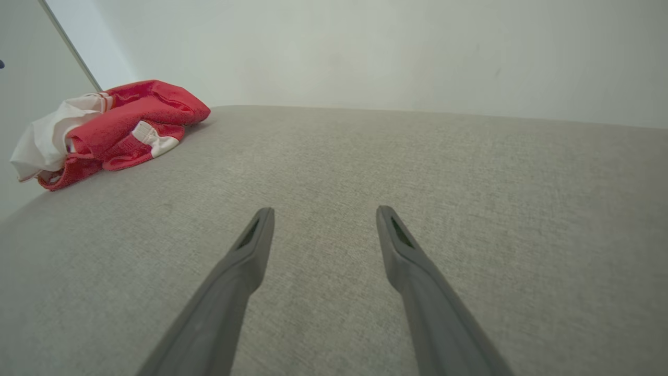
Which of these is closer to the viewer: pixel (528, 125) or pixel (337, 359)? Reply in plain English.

Of pixel (528, 125) and pixel (337, 359), the lower depth value goes to pixel (337, 359).

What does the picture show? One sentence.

A gripper's two dark fingers reach over a plain grey surface, with a crumpled red and white cloth at the far left.

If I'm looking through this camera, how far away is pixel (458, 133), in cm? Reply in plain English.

The image puts pixel (458, 133) at a depth of 22.8 cm.

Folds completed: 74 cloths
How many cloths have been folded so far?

74 cloths

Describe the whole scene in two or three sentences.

A wide, mostly empty grey surface stretches to a pale wall at the back. A bundled red and white cloth lies at the far left, near another pale upright surface. Two dark gripper fingers point forward from the bottom of the view.

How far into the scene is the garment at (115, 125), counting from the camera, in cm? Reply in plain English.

By my estimate, the garment at (115, 125) is 28.7 cm from the camera.

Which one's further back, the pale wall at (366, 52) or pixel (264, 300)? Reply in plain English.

Ranking the pale wall at (366, 52) and pixel (264, 300) by depth, the farther comes out as the pale wall at (366, 52).

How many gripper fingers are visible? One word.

Two

